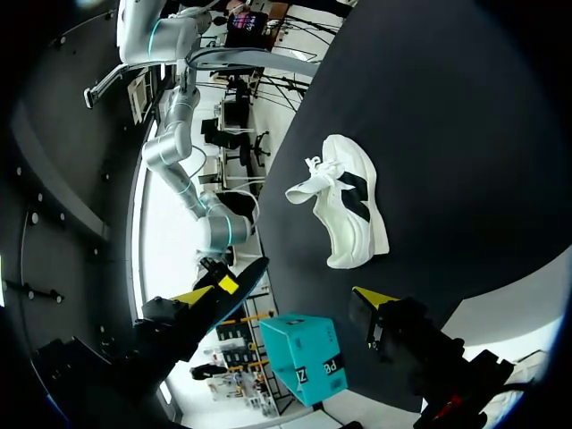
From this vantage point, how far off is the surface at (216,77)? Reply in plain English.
3.04 m from the camera.

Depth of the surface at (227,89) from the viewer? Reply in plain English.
The surface at (227,89) sits about 3.77 m away.

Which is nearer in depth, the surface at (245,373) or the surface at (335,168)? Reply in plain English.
The surface at (335,168), I think.

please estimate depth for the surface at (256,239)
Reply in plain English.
3.42 m from the camera.

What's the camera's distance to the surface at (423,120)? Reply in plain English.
Depth: 0.22 m.

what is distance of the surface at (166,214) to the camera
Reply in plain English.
Roughly 3.12 m.

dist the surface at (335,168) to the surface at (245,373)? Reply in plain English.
Roughly 3.46 m in a straight line.

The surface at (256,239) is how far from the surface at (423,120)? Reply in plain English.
Estimated: 3.33 m.

